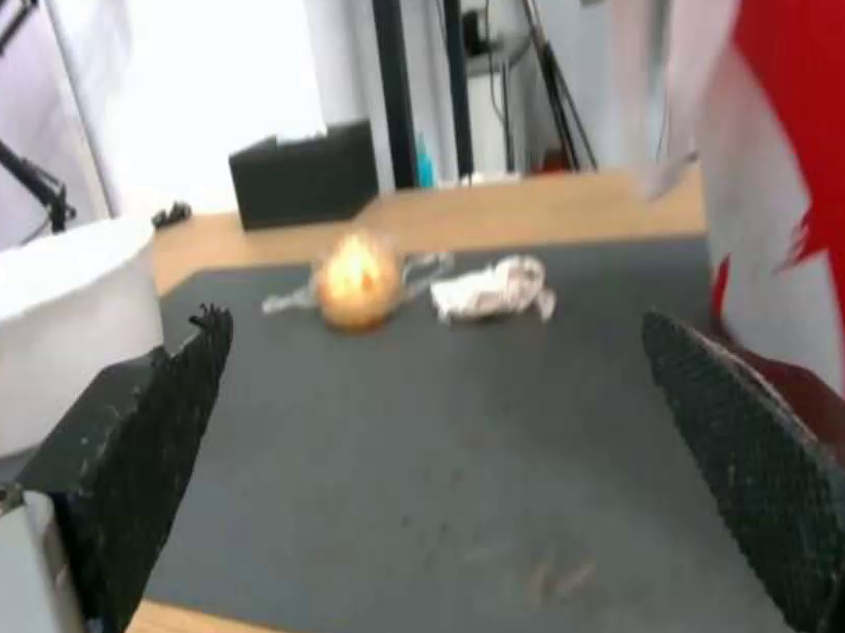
1. Need the closer of the white tissue at column 507, row 286 and the black tissue box at column 308, row 181 to the camera. Reply in plain English.
The white tissue is nearer.
2. Tell me how long the black tissue box at column 308, row 181 is, end to end. Reply in plain English.
Best guess, 22.5 centimeters.
3. the depth at the white bowl at column 10, row 334? Reply in plain English.
36.0 centimeters from the camera.
